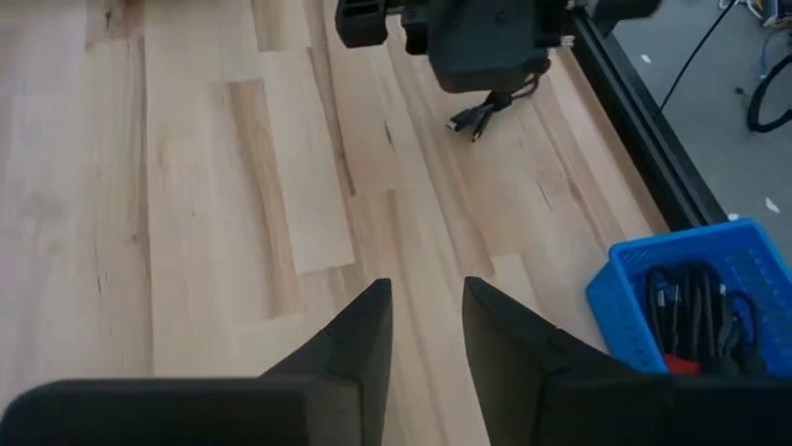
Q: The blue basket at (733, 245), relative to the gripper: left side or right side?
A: Right
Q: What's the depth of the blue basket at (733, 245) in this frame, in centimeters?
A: 26.8 cm
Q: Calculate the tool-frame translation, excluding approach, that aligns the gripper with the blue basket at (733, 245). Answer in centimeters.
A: 21.9 cm right; 5.2 cm down
